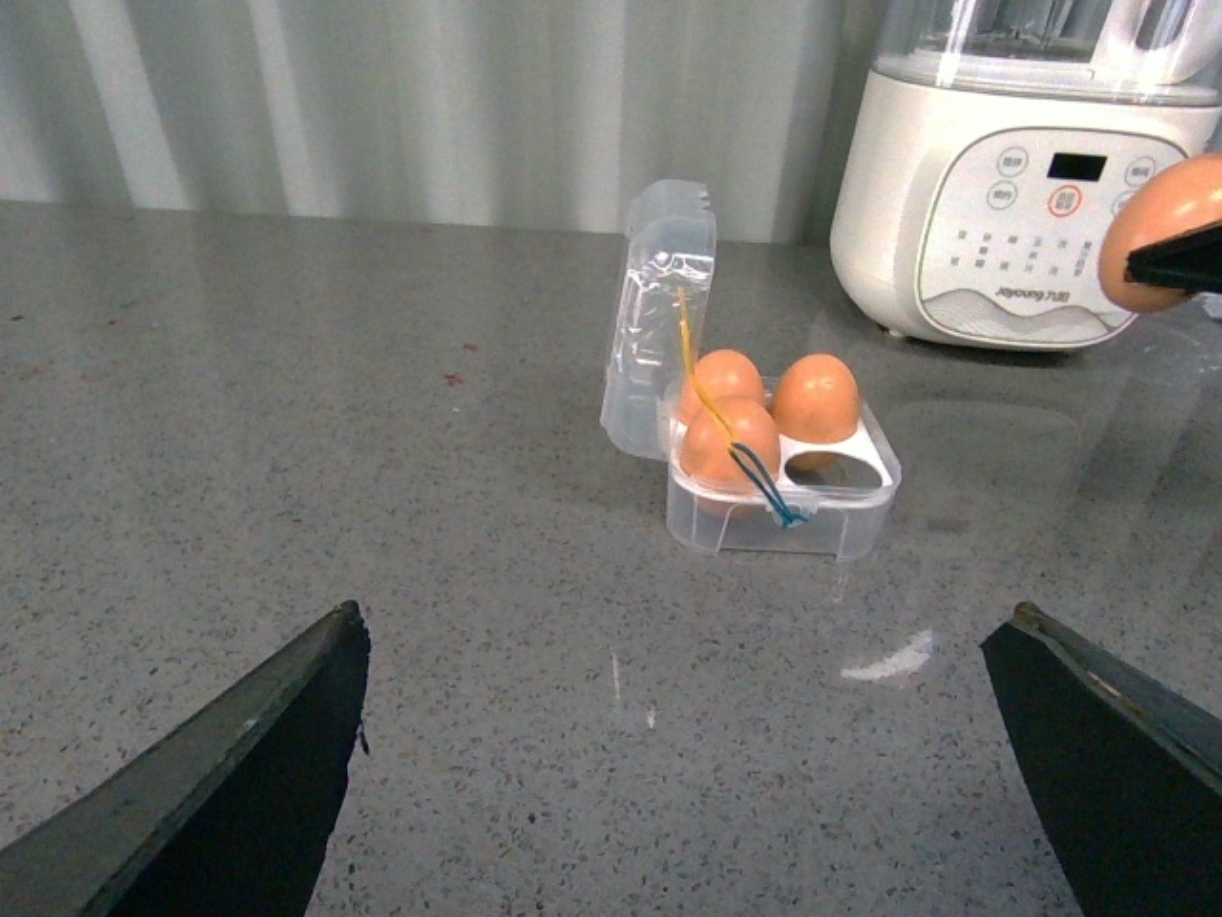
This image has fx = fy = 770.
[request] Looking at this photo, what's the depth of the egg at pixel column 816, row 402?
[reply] 34.8 cm
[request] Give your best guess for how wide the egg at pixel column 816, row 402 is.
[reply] 3.8 cm
